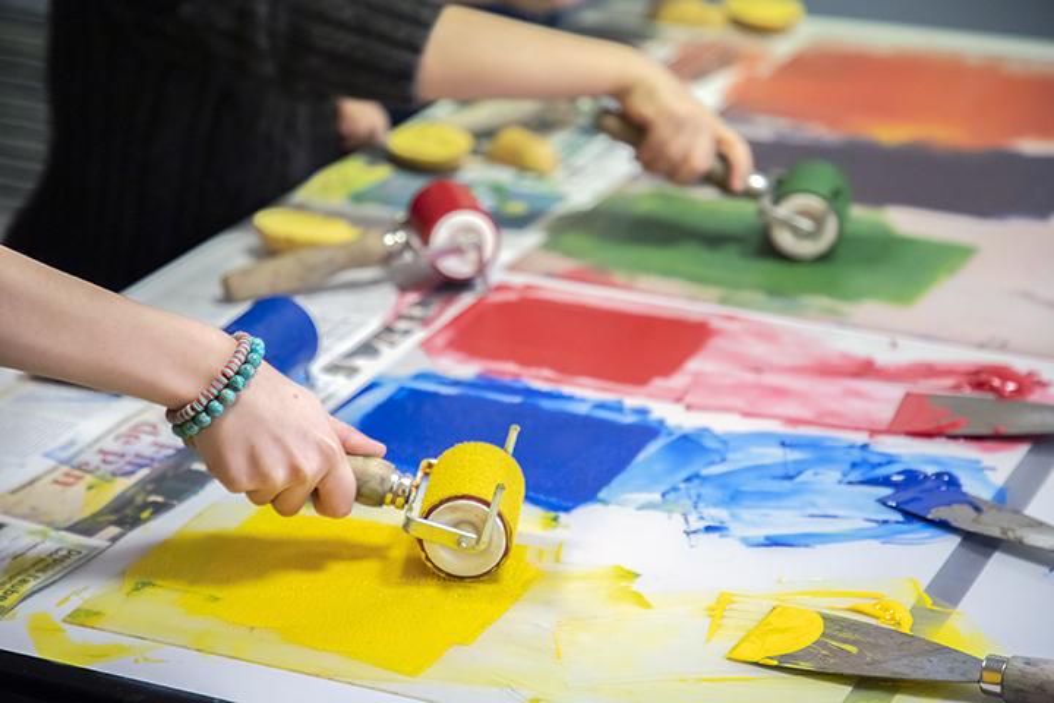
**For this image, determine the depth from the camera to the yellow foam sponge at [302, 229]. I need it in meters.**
Roughly 1.586 meters.

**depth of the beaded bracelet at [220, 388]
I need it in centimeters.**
It's roughly 117.9 centimeters from the lens.

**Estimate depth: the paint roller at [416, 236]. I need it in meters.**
1.568 meters.

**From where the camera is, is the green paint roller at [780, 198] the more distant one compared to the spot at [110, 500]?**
Yes

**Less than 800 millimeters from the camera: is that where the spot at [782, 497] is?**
No

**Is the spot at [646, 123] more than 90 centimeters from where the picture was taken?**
Yes

